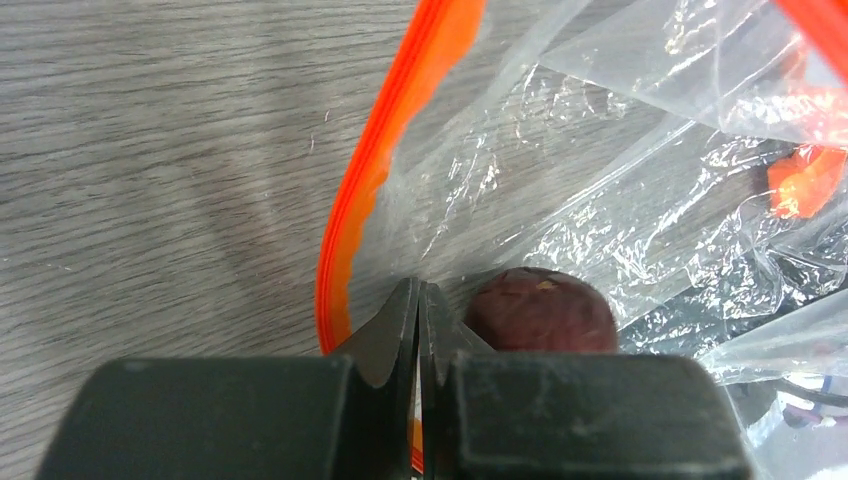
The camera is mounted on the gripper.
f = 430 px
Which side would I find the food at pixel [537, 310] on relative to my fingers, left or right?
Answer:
Right.
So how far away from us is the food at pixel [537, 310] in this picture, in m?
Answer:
0.15 m.
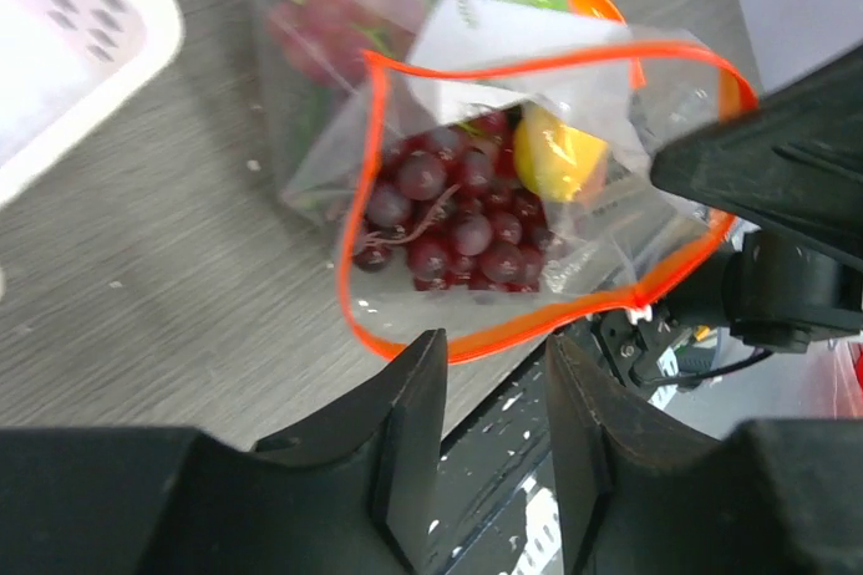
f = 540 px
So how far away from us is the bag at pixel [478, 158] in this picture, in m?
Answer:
0.26 m.
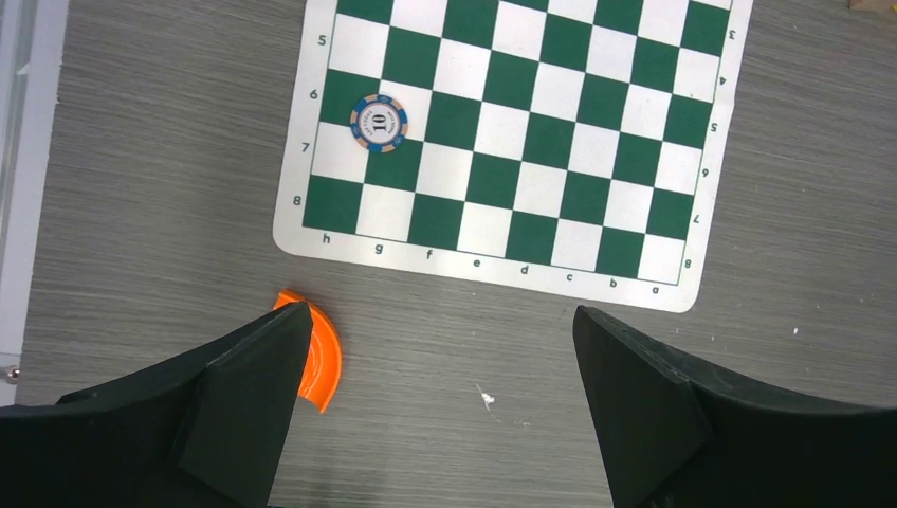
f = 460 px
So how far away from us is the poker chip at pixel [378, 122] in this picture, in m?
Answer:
0.32 m.
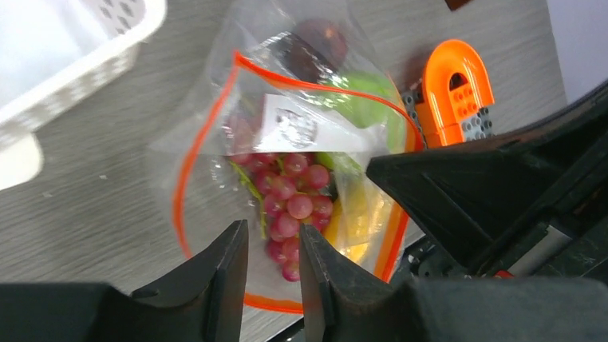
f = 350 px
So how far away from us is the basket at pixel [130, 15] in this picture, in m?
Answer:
0.19 m.
